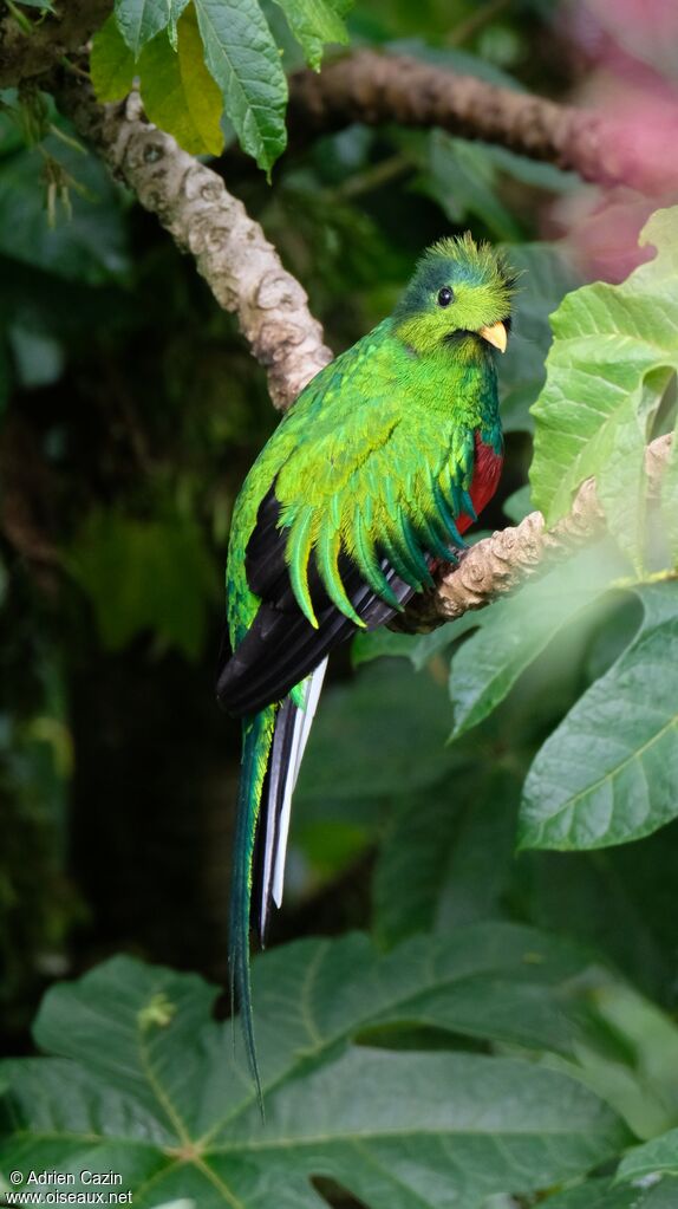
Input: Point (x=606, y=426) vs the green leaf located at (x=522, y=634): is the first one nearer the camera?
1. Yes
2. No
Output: 1
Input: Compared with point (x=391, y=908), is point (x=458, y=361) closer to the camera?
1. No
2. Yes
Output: 2
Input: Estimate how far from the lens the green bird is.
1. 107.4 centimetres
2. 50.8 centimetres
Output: 1
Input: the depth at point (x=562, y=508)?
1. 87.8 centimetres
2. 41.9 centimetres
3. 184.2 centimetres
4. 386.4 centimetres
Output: 1
